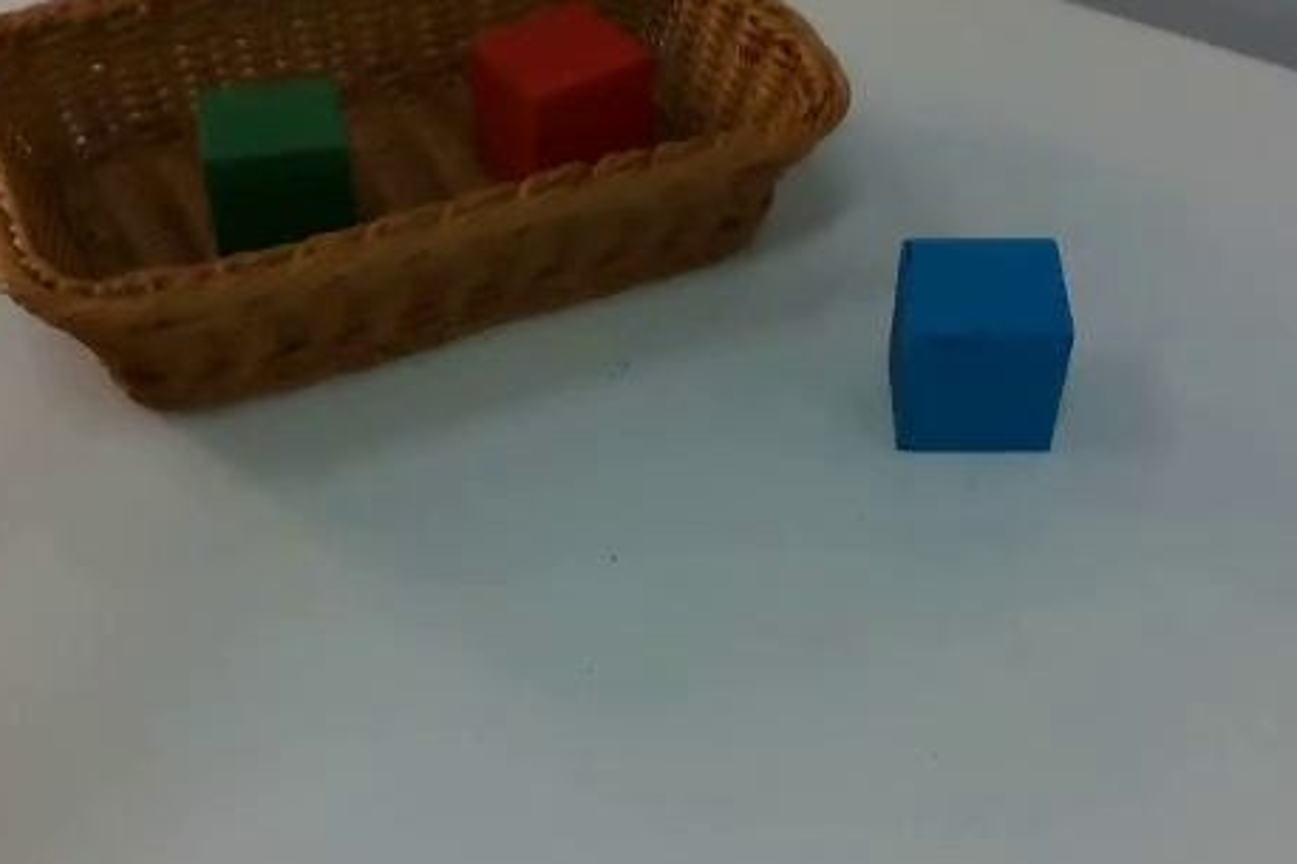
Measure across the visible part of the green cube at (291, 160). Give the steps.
Actual size ≈ 4.8 cm
Edges: (204, 173), (350, 152)
Size in pixels = sqrt((350 - 204)^2 + (173 - 152)^2) = 148 px
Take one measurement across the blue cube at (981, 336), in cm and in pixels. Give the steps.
Actual size ≈ 6.6 cm
Edges: (981, 239), (981, 448)
Size in pixels = 448 - 239 = 209 px
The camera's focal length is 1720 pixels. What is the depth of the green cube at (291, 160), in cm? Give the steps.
Depth = focal length * actual size / size in pixels = 1720 * 4.8 / 148 = 55.8 cm
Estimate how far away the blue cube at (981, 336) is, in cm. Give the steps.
Depth = focal length * actual size / size in pixels = 1720 * 6.6 / 209 = 54.3 cm
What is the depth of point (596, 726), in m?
0.494
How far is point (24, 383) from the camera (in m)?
0.601
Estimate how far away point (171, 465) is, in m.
0.571
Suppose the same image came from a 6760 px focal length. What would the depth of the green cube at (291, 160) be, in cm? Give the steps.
Depth = focal length * actual size / size in pixels = 6760 * 4.8 / 148 = 219.2 cm
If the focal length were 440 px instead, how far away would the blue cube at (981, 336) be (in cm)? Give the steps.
Depth = focal length * actual size / size in pixels = 440 * 6.6 / 209 = 13.9 cm
